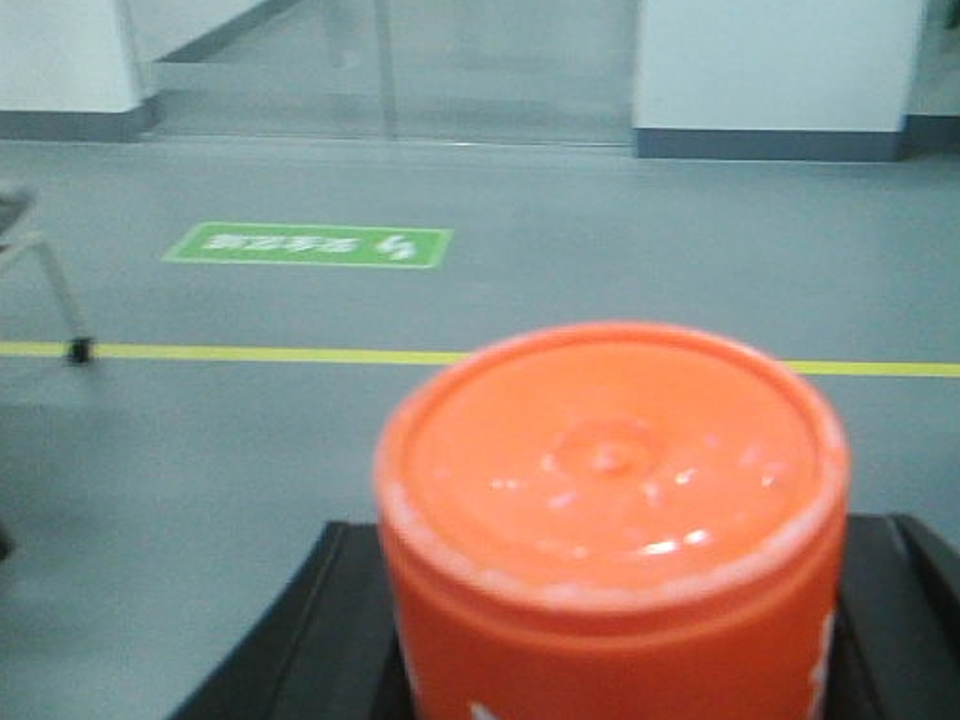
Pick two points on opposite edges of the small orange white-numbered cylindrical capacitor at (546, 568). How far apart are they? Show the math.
True span ≈ 4.1 cm
Edges: (388, 568), (840, 568)
Apparent span = 840 − 388 = 452 px
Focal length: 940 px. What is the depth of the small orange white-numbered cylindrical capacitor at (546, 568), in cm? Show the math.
Distance = focal length × true span ÷ apparent span = 940 × 4.1 ÷ 452 = 8.5 cm
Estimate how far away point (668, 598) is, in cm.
7.5
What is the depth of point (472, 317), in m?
2.347
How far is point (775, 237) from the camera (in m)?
2.880
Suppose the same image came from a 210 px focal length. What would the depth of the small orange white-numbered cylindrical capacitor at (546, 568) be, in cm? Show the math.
Distance = focal length × true span ÷ apparent span = 210 × 4.1 ÷ 452 = 1.9 cm
